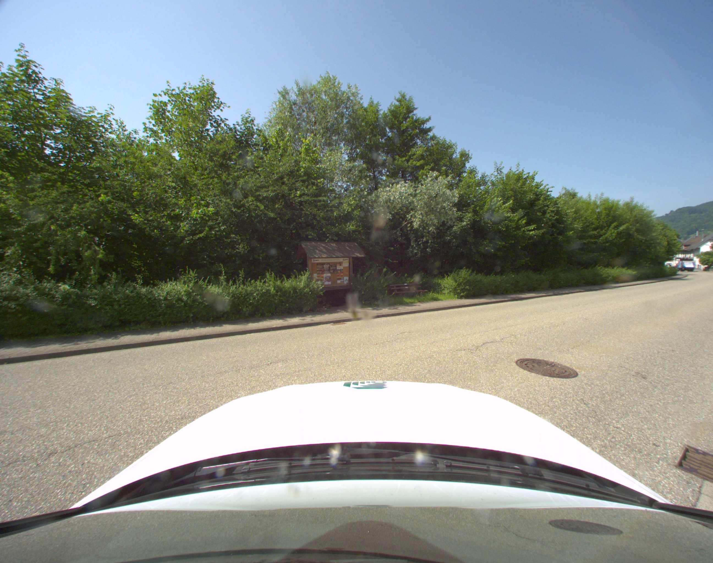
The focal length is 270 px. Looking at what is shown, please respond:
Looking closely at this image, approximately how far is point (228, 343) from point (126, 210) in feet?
18.4

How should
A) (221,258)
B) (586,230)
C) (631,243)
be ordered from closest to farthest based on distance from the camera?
(221,258) → (586,230) → (631,243)

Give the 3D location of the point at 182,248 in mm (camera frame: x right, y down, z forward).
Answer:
(-5963, -1028, 8897)

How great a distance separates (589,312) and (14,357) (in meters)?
14.9

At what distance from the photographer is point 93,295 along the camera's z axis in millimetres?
6370

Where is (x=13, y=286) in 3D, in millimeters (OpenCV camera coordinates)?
(-7623, 132, 5848)

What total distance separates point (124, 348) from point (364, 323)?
18.2 feet

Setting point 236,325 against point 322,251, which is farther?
point 322,251

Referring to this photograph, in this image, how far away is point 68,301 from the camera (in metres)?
6.18

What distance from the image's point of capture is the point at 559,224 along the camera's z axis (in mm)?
19851

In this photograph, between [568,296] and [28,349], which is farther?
[568,296]

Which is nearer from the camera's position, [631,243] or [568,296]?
[568,296]

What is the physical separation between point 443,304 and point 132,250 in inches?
453

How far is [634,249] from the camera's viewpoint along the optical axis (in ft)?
109

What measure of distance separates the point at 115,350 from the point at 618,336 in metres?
11.0

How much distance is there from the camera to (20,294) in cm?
578

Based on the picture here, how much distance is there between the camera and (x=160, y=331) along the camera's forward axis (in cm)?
678

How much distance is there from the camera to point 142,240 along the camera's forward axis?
834 centimetres

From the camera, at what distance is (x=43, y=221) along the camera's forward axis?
639 centimetres

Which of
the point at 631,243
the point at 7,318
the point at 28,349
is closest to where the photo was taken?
the point at 28,349

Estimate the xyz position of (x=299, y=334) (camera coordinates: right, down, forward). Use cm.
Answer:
(-153, 133, 661)

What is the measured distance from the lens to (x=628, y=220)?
29.4m

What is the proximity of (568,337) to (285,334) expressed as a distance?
6.60 metres
